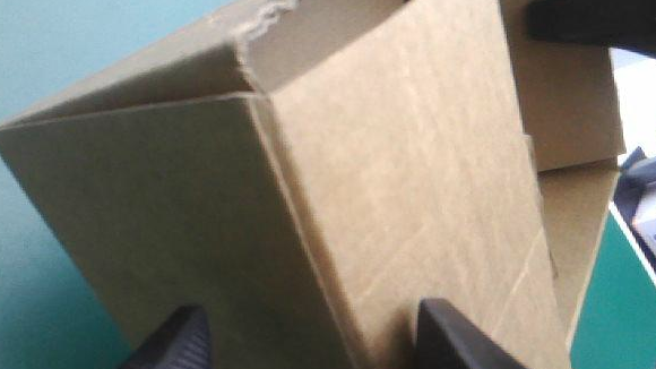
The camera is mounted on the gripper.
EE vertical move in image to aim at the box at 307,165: up
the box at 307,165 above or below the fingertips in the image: above
